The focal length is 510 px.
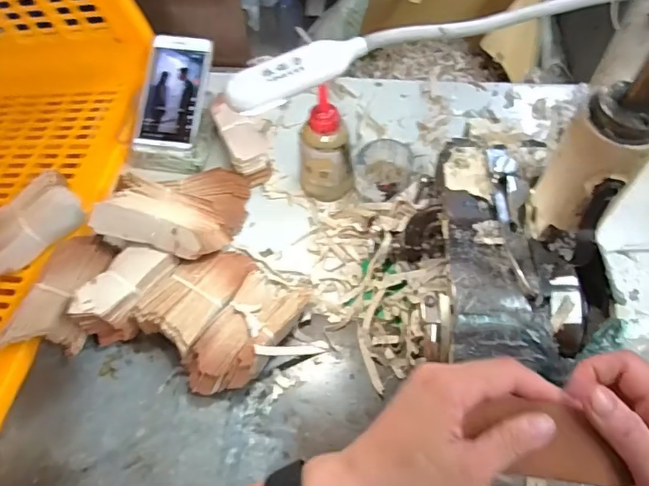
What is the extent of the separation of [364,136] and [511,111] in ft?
0.650

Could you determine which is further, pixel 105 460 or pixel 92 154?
pixel 92 154

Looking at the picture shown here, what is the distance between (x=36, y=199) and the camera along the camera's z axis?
0.558 m

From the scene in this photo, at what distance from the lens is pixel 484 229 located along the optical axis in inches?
16.77

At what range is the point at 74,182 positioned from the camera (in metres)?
0.624

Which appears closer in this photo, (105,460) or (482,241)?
(482,241)

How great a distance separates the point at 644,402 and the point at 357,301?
305 millimetres

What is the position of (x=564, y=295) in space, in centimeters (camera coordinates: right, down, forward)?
(18.9, 4.2, 38.8)

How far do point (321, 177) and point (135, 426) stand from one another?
321 millimetres

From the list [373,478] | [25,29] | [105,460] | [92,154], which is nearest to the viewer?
[373,478]

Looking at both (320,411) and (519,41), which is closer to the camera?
(320,411)

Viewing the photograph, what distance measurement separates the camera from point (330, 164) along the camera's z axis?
56.3cm

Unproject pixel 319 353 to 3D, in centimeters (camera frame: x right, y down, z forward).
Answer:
(-0.5, 11.4, 52.1)

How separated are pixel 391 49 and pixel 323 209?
809 mm

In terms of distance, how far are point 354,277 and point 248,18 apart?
1.451 metres

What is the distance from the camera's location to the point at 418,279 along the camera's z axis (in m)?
0.537

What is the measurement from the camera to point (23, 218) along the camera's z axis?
540 mm

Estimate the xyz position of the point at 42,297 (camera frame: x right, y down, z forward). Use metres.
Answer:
(-0.272, 0.053, 0.501)

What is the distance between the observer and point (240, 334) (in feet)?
1.599

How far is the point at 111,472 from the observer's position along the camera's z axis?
1.568 feet

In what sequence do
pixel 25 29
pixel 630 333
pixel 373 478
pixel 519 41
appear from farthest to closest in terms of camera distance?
pixel 519 41, pixel 25 29, pixel 630 333, pixel 373 478

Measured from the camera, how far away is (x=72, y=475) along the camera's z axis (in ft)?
1.563

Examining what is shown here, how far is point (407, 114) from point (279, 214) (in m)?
0.226
